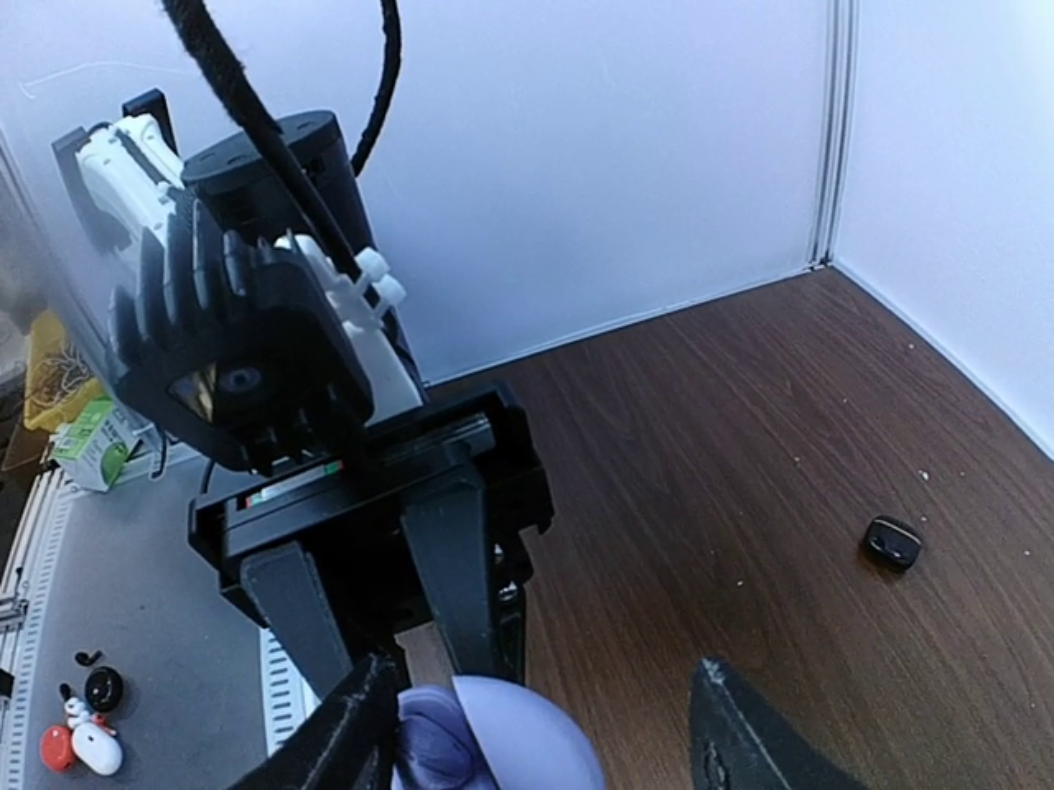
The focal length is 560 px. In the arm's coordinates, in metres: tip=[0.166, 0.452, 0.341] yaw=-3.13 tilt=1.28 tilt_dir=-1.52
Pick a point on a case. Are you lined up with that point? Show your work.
Case: at (511, 744)
Where the gripper would land if it went straight down: (544, 690)
Gap right in the image ≈ -0.005 m
Gap up in the image ≈ -0.012 m
Image right, in the arm's axes = (cos(yaw), sin(yaw)) = (cos(-3.13), sin(-3.13)) = (-1.000, -0.012)
Image up, in the arm's axes = (-sin(yaw), cos(yaw)) = (0.012, -1.000)
Move = gap right × image right + gap up × image up = -0.005 × (-1.000, -0.012) + (-0.012) × (0.012, -1.000) = (0.005, 0.012) m
Goal = tip + move = (0.166, 0.452) + (0.005, 0.012) = (0.171, 0.464) m
Distance to move = √(0.005² + 0.012²) = 0.013 m
Lined up (within 0.02 m)? 0.013 < 0.02, so yes
